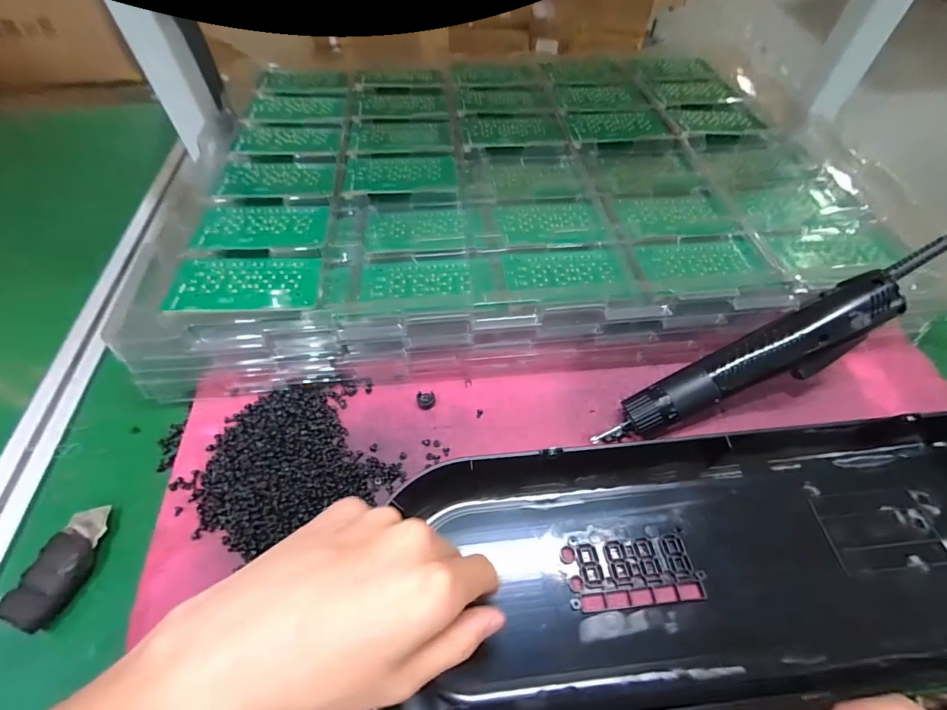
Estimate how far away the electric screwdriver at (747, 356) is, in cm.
32.1
